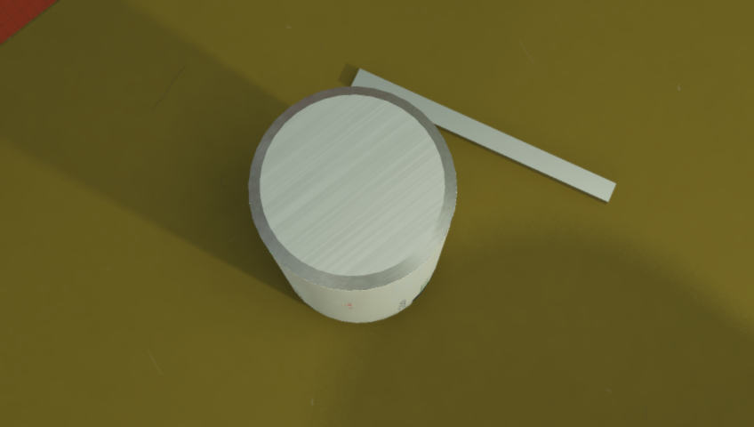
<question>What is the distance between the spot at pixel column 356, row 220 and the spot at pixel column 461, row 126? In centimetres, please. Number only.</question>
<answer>14</answer>
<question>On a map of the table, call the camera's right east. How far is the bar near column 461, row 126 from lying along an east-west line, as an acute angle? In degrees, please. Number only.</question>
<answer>25</answer>
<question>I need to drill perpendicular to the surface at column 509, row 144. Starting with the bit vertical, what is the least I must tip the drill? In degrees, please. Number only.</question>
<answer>0</answer>
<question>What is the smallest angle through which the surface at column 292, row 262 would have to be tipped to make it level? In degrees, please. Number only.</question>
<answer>46</answer>
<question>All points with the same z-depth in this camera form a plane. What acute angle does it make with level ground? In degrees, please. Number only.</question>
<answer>10</answer>
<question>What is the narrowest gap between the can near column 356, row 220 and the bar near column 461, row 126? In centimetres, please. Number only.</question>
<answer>3</answer>
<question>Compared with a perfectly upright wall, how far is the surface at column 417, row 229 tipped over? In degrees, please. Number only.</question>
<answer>90</answer>
